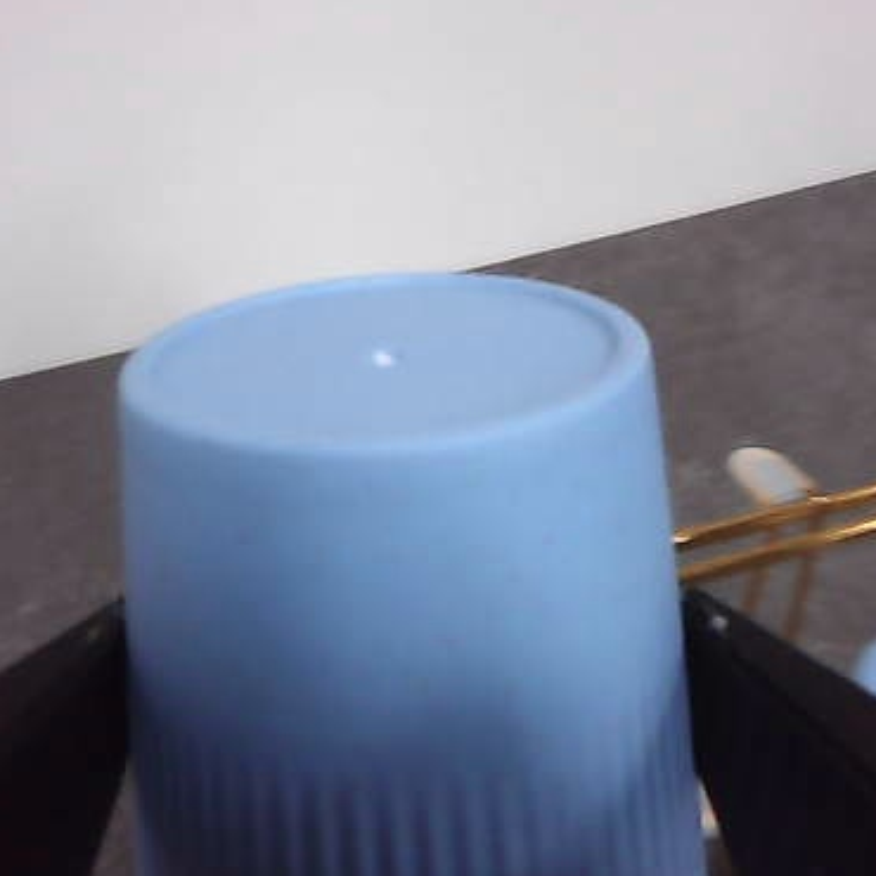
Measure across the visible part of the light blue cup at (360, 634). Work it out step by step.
Real size ≈ 5.7 cm
Edge pixels: (130, 644), (677, 622)
Apparent size = √((677 - 130)² + (644 - 622)²) = 547 px
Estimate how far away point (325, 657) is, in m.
0.096
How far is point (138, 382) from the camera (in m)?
0.106
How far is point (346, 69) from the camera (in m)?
0.642
